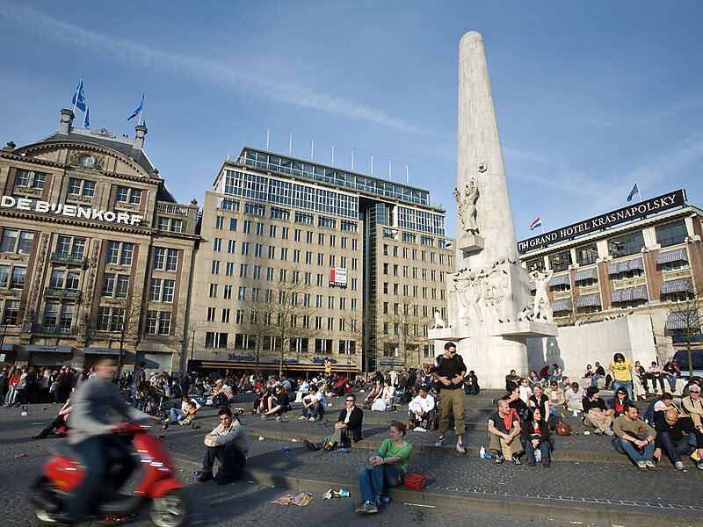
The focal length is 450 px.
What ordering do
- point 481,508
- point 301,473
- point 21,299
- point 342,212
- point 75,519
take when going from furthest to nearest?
1. point 342,212
2. point 21,299
3. point 301,473
4. point 481,508
5. point 75,519

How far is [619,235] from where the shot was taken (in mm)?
55688

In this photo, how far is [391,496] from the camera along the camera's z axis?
6703 mm

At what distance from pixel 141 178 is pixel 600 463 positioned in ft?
171

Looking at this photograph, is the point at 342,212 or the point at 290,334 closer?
the point at 290,334

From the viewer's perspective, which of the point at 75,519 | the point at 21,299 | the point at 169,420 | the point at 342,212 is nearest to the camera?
the point at 75,519

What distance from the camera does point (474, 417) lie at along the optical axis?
13625mm

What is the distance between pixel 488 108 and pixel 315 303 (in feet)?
140

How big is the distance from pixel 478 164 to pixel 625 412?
1412 cm

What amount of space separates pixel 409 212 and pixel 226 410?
68693 millimetres

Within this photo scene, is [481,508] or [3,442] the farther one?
[3,442]

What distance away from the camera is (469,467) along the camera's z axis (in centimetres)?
841

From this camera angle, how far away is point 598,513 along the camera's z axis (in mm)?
5770

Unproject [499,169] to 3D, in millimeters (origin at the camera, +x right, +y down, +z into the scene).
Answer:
(6824, -4354, 20719)

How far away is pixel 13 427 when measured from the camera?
14.2m

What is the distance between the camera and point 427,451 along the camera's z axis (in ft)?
32.5

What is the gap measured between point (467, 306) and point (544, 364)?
16.6 feet

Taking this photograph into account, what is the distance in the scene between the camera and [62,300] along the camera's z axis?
150ft

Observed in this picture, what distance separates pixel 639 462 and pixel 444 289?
62.2 meters

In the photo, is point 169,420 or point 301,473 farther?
point 169,420

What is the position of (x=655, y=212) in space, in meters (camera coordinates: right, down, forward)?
(35.49, -5.99, 52.41)

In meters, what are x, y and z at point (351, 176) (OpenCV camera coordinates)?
(-0.07, -14.45, 75.06)

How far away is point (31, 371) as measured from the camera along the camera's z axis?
24141 mm
